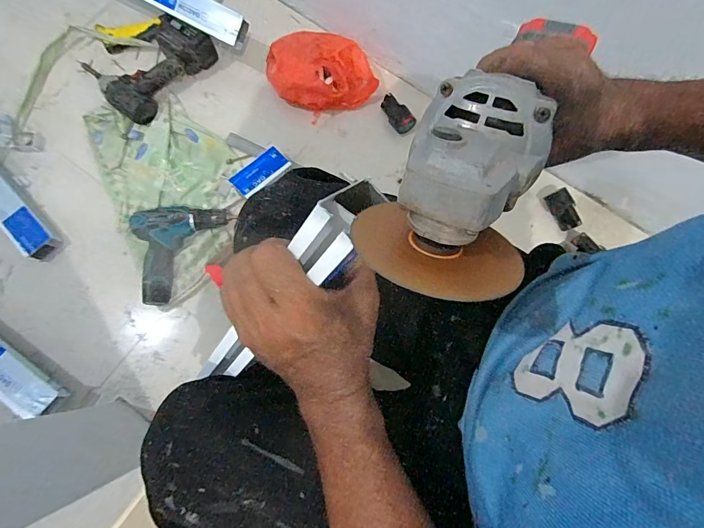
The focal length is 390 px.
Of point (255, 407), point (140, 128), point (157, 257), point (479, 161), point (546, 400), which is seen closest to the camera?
point (479, 161)

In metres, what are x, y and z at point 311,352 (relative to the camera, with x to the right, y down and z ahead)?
(-0.028, 0.062, 0.268)

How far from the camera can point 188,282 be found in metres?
0.760

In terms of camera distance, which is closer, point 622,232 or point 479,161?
point 479,161

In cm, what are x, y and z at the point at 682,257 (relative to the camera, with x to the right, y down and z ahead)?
(19.0, -0.4, 22.3)

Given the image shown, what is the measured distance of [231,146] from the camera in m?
0.831

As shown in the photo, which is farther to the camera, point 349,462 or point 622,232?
point 622,232

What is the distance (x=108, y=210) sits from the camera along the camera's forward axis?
78.4cm

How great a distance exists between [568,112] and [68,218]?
2.878 ft

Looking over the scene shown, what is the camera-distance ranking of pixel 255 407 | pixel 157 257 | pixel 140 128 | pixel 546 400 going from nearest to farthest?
pixel 546 400
pixel 255 407
pixel 157 257
pixel 140 128

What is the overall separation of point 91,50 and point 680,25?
107.2 centimetres

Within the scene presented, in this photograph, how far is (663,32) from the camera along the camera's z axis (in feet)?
1.652

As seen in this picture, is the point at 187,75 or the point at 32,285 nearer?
the point at 32,285

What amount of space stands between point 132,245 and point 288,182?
1.783ft

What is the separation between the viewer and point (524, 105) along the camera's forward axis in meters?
0.202

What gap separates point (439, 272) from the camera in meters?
0.205

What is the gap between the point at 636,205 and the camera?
0.797 metres

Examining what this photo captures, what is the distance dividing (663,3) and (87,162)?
1.001m

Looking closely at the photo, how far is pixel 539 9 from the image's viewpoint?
22.76 inches

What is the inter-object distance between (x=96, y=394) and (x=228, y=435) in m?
0.536

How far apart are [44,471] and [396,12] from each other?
0.912 metres

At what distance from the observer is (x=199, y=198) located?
0.798 meters

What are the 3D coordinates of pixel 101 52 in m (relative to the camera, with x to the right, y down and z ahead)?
(-0.556, -0.471, 0.862)
